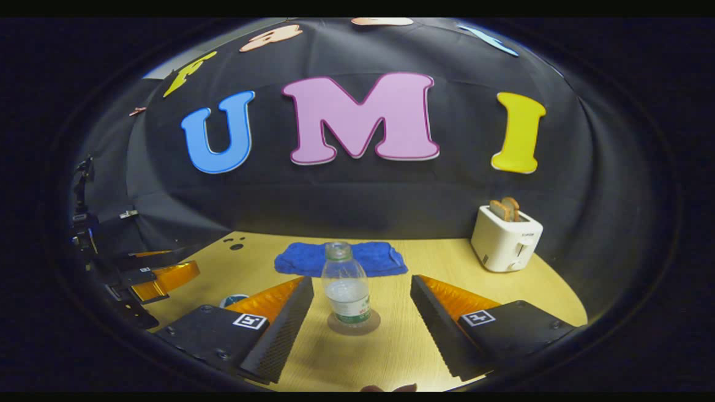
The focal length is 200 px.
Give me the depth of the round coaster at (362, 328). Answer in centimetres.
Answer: 28.6 cm
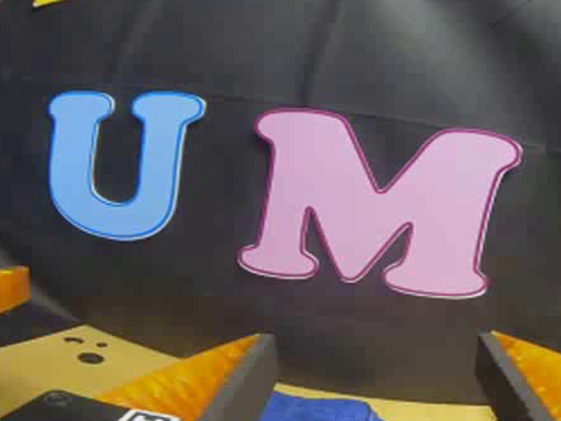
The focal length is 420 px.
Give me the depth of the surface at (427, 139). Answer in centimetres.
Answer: 57.6 cm
